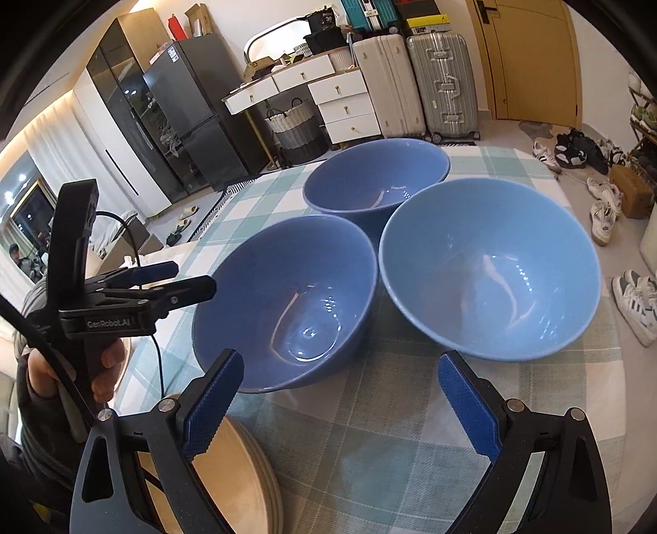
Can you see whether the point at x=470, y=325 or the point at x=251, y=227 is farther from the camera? point at x=251, y=227
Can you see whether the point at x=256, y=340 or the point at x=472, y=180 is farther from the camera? point at x=256, y=340
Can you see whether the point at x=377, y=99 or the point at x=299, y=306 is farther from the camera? point at x=377, y=99
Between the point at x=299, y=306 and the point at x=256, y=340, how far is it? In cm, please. 6.2
